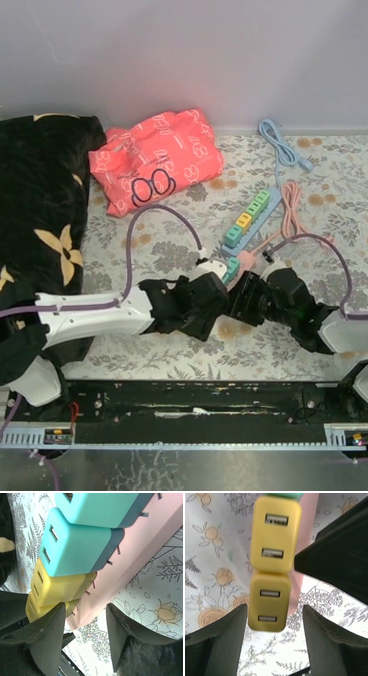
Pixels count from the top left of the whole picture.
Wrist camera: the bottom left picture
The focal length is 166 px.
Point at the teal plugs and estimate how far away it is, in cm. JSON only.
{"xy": [76, 546], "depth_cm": 9.5}
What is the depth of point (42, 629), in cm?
8.6
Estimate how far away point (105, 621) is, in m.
0.190
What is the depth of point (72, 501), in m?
0.077
